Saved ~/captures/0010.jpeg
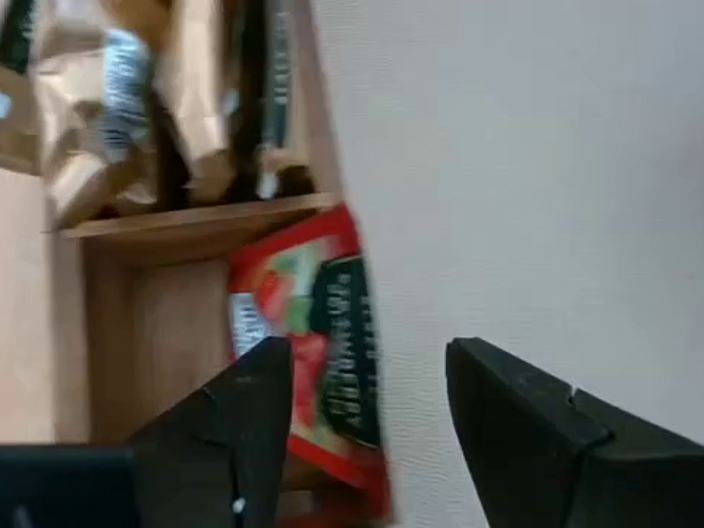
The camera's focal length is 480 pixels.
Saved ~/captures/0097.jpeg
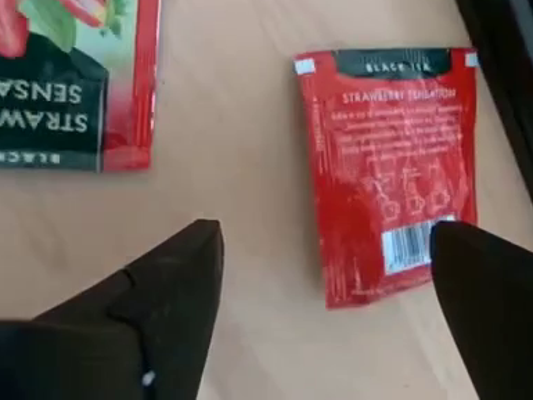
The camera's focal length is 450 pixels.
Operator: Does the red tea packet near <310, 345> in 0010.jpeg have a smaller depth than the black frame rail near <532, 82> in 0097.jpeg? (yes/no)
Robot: yes
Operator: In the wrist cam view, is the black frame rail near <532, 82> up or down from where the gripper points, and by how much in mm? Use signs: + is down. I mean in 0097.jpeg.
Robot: -27
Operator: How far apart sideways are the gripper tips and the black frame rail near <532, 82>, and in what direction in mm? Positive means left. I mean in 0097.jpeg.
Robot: -68
